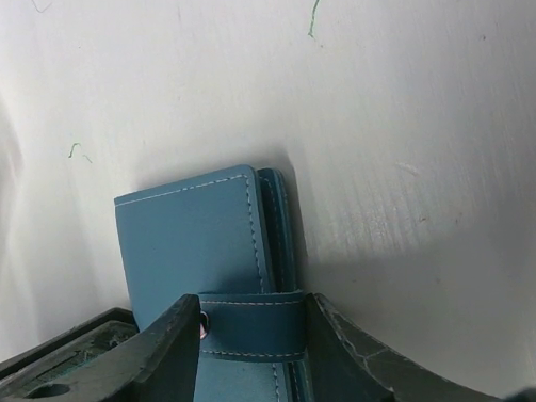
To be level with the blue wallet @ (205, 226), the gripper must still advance 2.3 cm.
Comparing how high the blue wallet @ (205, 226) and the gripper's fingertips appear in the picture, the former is higher.
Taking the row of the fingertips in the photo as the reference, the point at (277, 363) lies below it.
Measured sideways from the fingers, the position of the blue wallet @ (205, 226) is 1.6 cm left.
